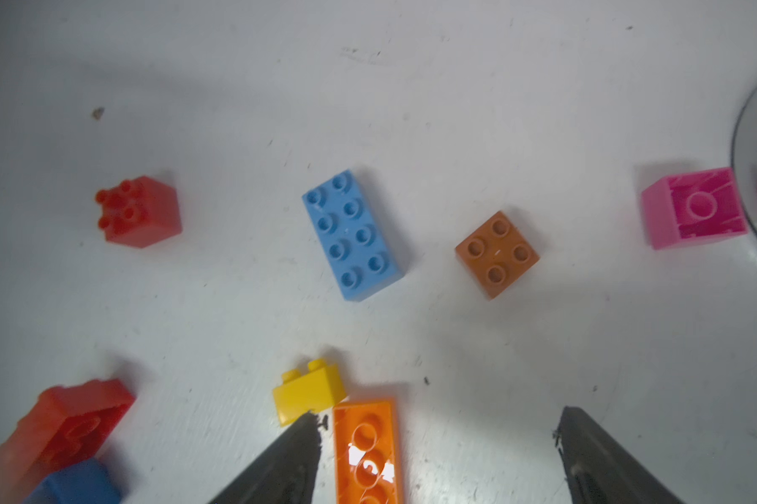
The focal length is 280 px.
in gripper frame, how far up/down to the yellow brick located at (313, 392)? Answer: 37 mm down
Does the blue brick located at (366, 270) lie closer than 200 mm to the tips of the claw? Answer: Yes
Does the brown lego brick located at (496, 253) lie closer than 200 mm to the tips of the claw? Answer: Yes
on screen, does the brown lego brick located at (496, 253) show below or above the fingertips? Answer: Above
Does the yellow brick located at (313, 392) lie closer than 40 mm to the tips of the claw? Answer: No
